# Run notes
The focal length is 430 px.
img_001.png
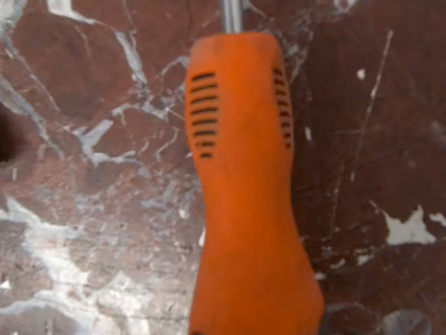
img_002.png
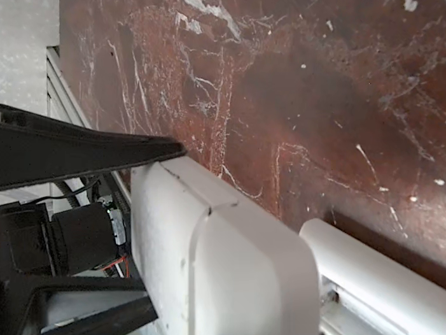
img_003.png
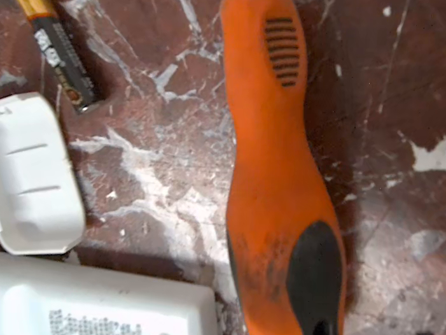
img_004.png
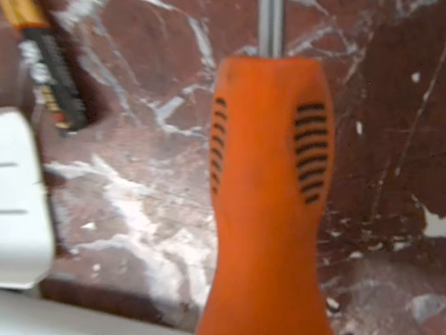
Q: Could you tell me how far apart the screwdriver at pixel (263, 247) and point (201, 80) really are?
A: They're about 6.4 centimeters apart.
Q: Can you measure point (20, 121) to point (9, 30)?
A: That's roughly 2.8 centimeters.
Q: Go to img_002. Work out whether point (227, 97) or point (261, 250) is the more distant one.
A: Point (227, 97) is the farther one.
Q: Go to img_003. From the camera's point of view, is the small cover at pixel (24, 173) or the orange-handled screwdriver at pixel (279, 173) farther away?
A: It's the small cover.
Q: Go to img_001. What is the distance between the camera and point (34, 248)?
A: That's 12.6 centimeters.
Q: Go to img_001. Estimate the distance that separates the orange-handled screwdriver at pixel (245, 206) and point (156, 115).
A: That's roughly 3.9 centimeters.
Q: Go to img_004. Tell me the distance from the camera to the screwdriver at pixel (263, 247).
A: Maybe 7.3 centimeters.
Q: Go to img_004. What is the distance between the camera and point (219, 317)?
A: Point (219, 317) sits about 7.7 centimeters away.
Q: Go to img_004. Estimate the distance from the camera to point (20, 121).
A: About 14.6 centimeters.
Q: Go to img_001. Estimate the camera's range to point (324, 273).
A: Roughly 11.0 centimeters from the viewpoint.
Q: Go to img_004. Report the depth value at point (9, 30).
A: The camera is 14.3 centimeters from point (9, 30).
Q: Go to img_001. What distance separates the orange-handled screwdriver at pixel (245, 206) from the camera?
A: Its depth is about 8.7 centimeters.
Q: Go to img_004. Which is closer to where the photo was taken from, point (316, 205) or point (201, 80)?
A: Going with point (316, 205).
